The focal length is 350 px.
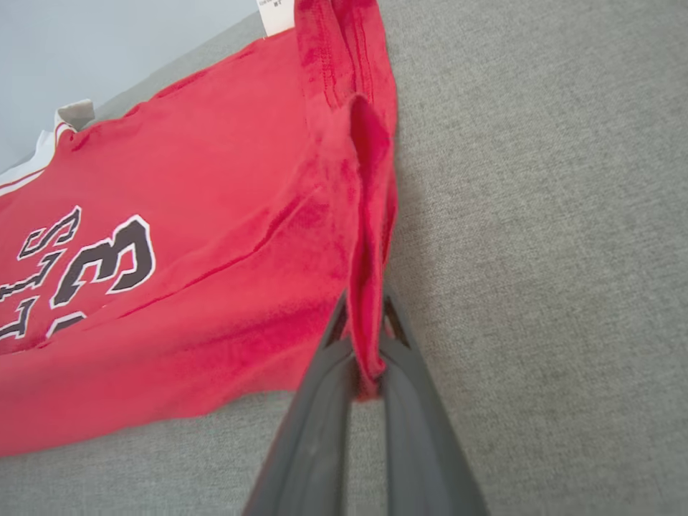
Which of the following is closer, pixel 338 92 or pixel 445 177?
pixel 445 177

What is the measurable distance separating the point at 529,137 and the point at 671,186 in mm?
52

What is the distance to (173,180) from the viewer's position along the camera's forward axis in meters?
0.223

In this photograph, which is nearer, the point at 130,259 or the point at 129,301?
the point at 129,301

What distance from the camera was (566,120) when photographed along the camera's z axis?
0.133m

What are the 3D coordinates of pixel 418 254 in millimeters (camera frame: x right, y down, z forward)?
(29, -1, 135)

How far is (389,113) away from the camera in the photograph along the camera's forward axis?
16.9 cm

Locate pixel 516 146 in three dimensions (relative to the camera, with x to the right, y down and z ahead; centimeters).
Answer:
(6.8, -4.4, 13.7)

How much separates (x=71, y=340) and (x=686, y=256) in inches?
9.91

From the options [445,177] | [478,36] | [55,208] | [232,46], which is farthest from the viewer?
[232,46]

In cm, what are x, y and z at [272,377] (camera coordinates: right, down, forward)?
(-2.8, 4.7, 13.9)

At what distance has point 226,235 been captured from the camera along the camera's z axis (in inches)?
6.62

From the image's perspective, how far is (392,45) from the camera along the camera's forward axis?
20.1 cm

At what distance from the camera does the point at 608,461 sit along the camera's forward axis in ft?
0.282

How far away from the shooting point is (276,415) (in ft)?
0.438

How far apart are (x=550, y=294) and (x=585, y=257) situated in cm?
1.7

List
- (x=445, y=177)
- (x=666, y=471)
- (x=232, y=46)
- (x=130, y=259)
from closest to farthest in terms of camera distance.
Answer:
(x=666, y=471) < (x=445, y=177) < (x=130, y=259) < (x=232, y=46)

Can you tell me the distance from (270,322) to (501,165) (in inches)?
4.35

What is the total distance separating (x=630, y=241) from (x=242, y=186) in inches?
6.80

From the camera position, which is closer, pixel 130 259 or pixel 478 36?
pixel 478 36

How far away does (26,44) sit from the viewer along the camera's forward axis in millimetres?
542

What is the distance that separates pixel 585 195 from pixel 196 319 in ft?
0.513

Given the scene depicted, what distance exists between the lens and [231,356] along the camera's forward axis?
0.148 m
